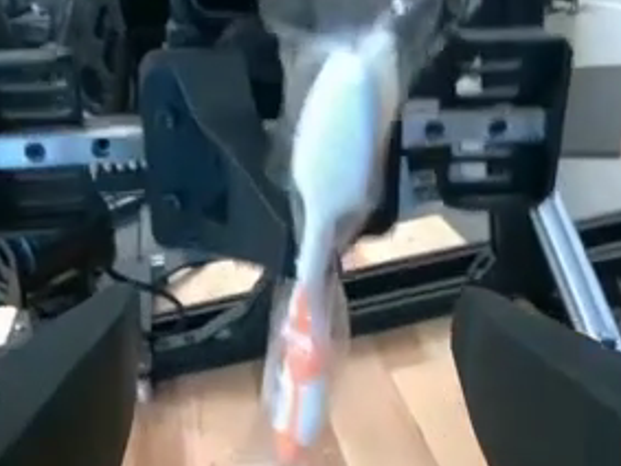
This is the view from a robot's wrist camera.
Q: Which is farther out, the spot at pixel column 521, row 78 or the spot at pixel column 181, row 280?
A: Comparing how far the spot at pixel column 521, row 78 and the spot at pixel column 181, row 280 are from the camera, the farther is the spot at pixel column 181, row 280.
Q: From the camera, how far is the spot at pixel column 481, row 67, in cm? No need to be exact.
A: The spot at pixel column 481, row 67 is at a depth of 23 cm.
Q: distance camera the spot at pixel column 532, row 442
I need it in cm. No need to be exact.
A: In camera coordinates, the spot at pixel column 532, row 442 has a depth of 9 cm.
Q: The spot at pixel column 536, row 420 and the spot at pixel column 505, row 67: which of them is farther from the lens?
A: Of the spot at pixel column 536, row 420 and the spot at pixel column 505, row 67, the more distant from the viewpoint is the spot at pixel column 505, row 67.
